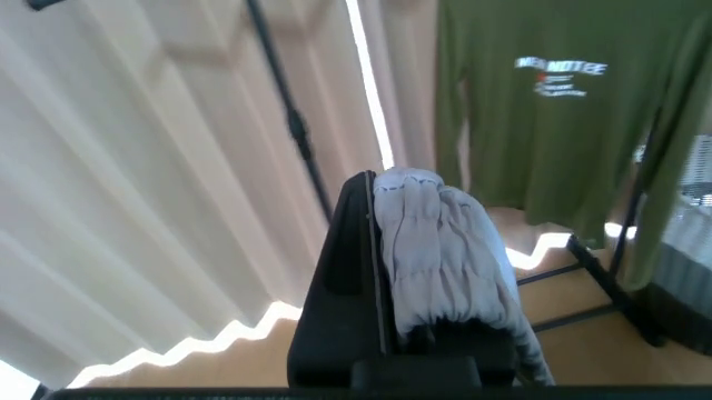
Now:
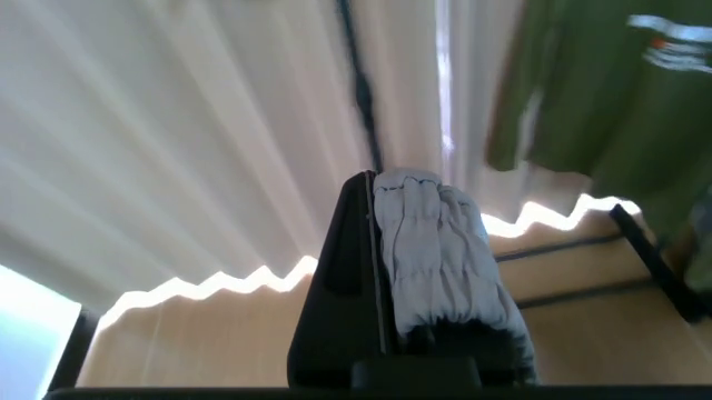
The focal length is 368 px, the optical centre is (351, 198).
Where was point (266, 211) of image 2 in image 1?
[234, 263]
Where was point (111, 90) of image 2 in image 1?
[84, 147]
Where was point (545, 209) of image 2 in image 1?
[508, 250]
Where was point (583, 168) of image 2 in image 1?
[517, 195]
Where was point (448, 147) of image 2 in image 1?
hidden
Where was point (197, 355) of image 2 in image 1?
out of view
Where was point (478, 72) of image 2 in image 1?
[412, 117]
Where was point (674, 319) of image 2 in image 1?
[639, 342]
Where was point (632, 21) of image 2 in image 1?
[518, 64]
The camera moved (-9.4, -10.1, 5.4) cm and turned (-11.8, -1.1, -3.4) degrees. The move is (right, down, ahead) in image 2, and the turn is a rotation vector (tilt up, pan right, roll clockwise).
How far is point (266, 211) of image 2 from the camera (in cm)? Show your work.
In image 1: (234, 263)
Lens distortion: small
Without the rotation = (234, 263) rotated by (11.8, 1.1, 3.4) degrees = (242, 180)
Disparity in y = 180 - 211 = -31 px
Pixels from centre = 180 - 198 = -18 px
Depth = (focal length · move down - pixels from centre · move ahead) / disparity = (368 · (-10.1) - (-18) · 5.4) / (-31) = (-3716.8 - (-97.2)) / (-31) = -3619.6 / (-31) = 116.8 cm
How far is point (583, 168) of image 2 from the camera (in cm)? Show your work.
In image 1: (517, 195)
Lens distortion: small
Without the rotation = (517, 195) rotated by (11.8, 1.1, 3.4) degrees = (531, 128)
Disparity in x = 531 - 583 = -52 px
Pixels from centre = 531 - 351 = 180 px
Depth = (focal length · move right - pixels from centre · move ahead) / disparity = (368 · (-9.4) - 180 · 5.4) / (-52) = (-3459.2 - 972) / (-52) = -4431.2 / (-52) = 85.2 cm
